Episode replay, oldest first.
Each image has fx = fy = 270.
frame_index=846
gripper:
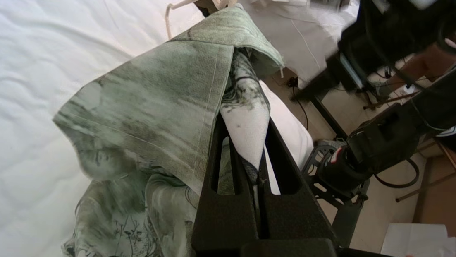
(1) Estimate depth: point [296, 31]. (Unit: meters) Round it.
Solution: That's 1.1 meters.
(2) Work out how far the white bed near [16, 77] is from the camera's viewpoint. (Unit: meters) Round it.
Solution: Somewhere near 0.4 meters.
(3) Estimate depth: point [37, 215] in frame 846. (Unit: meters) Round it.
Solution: 0.4 meters.
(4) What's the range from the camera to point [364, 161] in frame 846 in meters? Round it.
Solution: Looks like 0.5 meters.
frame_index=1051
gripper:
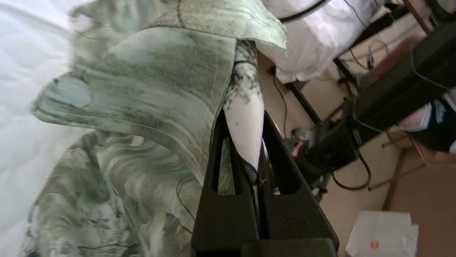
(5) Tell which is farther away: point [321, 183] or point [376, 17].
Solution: Point [376, 17], it's more distant.
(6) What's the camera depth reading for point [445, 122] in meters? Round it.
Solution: About 1.2 meters from the camera.
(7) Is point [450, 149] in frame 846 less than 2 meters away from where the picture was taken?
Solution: yes
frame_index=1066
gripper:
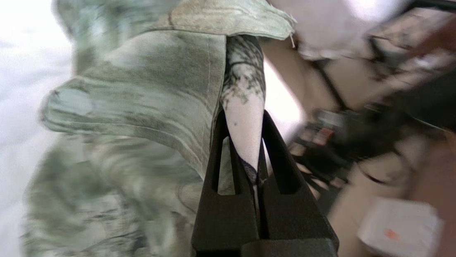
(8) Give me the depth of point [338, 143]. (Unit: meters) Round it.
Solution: Point [338, 143] sits about 0.5 meters away.
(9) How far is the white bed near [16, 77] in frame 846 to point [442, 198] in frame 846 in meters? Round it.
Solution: About 2.1 meters.
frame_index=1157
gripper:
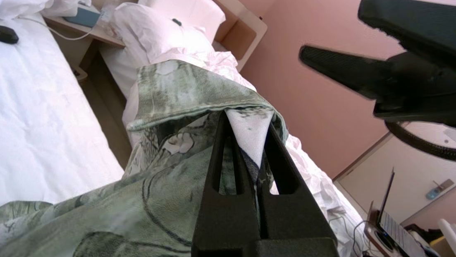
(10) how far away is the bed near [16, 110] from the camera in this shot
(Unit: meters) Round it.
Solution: 0.5 meters from the camera.
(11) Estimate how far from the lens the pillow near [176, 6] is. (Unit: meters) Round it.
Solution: 1.8 meters or so.
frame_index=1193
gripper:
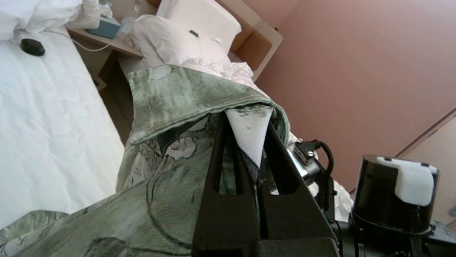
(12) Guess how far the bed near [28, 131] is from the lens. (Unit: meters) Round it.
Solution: I'd say 0.5 meters.
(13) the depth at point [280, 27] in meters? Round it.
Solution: Roughly 2.7 meters.
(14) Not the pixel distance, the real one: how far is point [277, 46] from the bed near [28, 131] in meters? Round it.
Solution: 2.3 meters or so.
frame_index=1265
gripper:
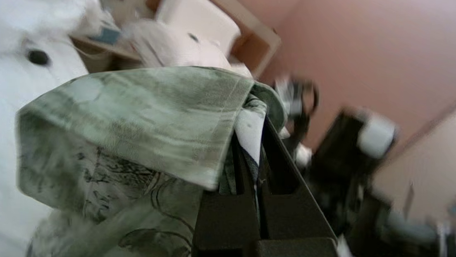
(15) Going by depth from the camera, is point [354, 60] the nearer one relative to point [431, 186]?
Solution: yes
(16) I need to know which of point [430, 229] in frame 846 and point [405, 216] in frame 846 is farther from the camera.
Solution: Point [405, 216] in frame 846 is the more distant one.
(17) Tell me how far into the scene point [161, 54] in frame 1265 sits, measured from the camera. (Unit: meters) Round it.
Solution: Around 1.5 meters.
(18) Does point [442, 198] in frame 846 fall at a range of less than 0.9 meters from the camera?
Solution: no
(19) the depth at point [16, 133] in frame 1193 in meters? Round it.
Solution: 0.5 meters, roughly.
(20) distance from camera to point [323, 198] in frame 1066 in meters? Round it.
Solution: Looks like 0.6 meters.
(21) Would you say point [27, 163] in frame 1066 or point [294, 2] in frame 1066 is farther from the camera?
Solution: Point [294, 2] in frame 1066 lies farther out.
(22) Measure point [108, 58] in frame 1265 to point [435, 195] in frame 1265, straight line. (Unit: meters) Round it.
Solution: About 3.6 meters, straight-line.
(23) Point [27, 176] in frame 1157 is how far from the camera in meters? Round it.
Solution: Close to 0.5 meters.
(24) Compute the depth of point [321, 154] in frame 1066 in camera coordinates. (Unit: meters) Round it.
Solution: Depth: 0.5 meters.
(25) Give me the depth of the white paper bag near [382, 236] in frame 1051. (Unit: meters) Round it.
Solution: Somewhere near 1.5 meters.
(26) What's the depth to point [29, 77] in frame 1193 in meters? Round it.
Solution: Looks like 0.6 meters.
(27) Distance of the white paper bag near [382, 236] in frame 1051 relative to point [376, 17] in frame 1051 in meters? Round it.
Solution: Approximately 1.2 meters.
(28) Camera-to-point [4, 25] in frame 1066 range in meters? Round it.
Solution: Point [4, 25] in frame 1066 sits about 0.4 meters away.
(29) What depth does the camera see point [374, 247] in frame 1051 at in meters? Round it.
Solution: I'd say 1.5 meters.
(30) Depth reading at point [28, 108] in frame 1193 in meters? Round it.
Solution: Maybe 0.6 meters.
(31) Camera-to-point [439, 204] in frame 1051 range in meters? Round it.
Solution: Looks like 1.5 meters.
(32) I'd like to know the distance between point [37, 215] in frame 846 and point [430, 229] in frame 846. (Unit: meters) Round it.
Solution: Roughly 1.8 meters.
